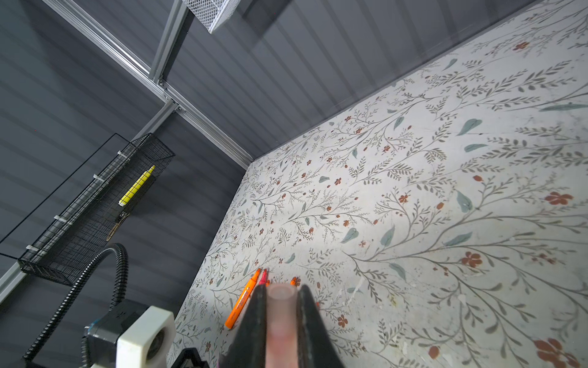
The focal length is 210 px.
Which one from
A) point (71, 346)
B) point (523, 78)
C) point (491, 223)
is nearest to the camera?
point (491, 223)

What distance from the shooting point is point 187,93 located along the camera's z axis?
78.0cm

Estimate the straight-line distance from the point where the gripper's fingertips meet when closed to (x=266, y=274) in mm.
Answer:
360

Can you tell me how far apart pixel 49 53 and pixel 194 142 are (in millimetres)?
446

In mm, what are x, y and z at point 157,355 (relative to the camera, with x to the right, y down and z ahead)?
(-94, 123, 153)

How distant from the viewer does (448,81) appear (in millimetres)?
364

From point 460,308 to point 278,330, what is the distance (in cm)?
22.9

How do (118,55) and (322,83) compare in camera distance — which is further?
(118,55)

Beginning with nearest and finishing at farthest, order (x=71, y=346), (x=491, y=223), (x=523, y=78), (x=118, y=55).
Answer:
(x=491, y=223) < (x=523, y=78) < (x=71, y=346) < (x=118, y=55)

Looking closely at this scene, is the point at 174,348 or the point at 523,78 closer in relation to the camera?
the point at 523,78

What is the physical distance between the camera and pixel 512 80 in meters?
0.285

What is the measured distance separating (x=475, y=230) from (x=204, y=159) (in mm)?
820

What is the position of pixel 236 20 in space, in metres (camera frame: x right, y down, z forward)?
(-0.120, -0.384, 0.528)

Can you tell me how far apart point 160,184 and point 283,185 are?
437 millimetres

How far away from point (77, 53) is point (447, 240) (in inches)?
40.23

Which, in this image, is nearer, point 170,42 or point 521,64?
point 521,64

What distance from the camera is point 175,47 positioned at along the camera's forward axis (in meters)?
0.640

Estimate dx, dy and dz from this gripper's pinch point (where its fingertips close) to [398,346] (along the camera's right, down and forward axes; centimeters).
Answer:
(12.3, 11.4, 12.2)

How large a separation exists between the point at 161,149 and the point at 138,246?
0.307 m

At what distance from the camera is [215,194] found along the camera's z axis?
0.832 meters

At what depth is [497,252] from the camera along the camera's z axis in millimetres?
202

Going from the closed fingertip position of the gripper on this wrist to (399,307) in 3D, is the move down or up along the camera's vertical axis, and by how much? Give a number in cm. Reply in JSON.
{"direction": "down", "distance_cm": 8.5}

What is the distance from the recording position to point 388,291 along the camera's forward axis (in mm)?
251

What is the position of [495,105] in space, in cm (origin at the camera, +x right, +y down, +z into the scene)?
(29.3, -9.6, 28.2)

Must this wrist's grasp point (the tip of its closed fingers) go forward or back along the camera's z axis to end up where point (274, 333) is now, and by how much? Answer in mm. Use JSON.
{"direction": "back", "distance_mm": 27}

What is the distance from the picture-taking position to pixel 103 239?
57.6 cm

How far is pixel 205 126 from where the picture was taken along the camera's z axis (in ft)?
2.803
